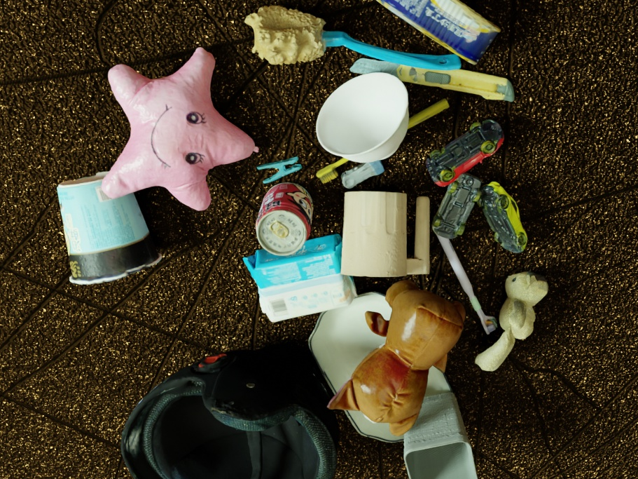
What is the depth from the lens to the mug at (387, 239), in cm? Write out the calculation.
Edges: (342, 234), (429, 234)
True size across the view ~ 11.1 cm
Size in the image = 429 - 342 = 87 px
Focal length ~ 640 px
Depth = focal length * true size / size in the image = 640 * 11.1 / 87 = 81.7 cm
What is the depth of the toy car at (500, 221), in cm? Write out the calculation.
Edges: (489, 183), (520, 252)
True size across the view ~ 10.0 cm
Size in the image = sqrt((520 - 489)**2 + (252 - 183)**2) = 76 px
Depth = focal length * true size / size in the image = 640 * 10.0 / 76 = 84.2 cm
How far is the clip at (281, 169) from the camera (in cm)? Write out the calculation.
Edges: (262, 181), (302, 166)
True size across the view ~ 5.4 cm
Size in the image = sqrt((302 - 262)**2 + (181 - 166)**2) = 43 px
Depth = focal length * true size / size in the image = 640 * 5.4 / 43 = 80.4 cm
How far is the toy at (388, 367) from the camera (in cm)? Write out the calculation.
Edges: (428, 291), (370, 420)
True size across the view ~ 18.7 cm
Size in the image = sqrt((428 - 370)**2 + (420 - 291)**2) = 141 px
Depth = focal length * true size / size in the image = 640 * 18.7 / 141 = 84.9 cm
